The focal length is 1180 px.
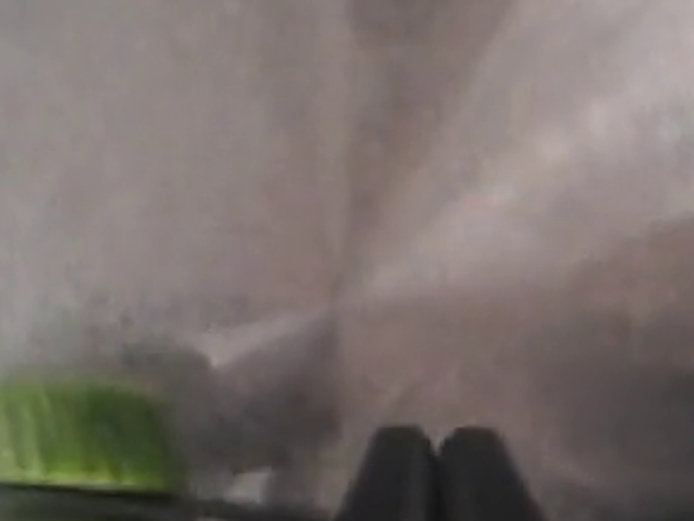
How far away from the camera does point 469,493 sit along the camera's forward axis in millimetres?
101

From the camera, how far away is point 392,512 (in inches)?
3.86

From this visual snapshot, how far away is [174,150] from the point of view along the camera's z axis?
0.565 feet

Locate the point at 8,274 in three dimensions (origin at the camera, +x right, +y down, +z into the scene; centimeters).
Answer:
(-4.6, 0.2, 16.7)

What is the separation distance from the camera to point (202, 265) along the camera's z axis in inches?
6.77

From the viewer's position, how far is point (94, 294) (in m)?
0.169

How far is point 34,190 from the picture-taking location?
0.169 m

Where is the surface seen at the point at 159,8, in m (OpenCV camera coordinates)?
(-0.027, -0.037, 0.173)

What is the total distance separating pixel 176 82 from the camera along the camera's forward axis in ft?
0.567

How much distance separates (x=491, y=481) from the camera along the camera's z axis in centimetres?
10.3

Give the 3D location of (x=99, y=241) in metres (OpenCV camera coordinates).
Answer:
(-0.035, -0.003, 0.170)

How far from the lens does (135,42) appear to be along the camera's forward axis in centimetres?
17.2
